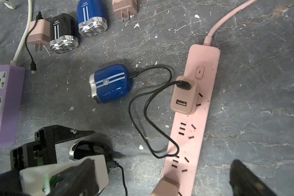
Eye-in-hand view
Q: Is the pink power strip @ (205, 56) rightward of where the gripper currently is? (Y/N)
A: Y
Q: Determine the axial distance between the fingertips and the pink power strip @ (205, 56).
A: approx. 15 cm
